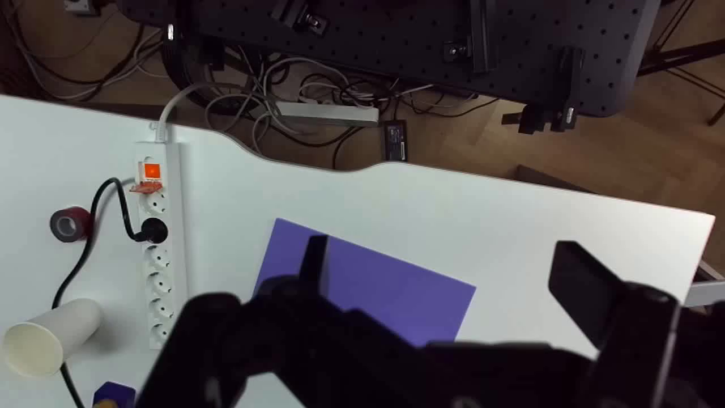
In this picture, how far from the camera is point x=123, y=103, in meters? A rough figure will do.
1.46 m
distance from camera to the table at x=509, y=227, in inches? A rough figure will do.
25 in
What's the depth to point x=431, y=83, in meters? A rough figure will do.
0.58 m
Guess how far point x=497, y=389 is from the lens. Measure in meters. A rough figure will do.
0.08 m
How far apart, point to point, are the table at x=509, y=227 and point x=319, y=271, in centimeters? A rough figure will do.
55 cm
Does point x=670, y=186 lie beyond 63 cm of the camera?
yes
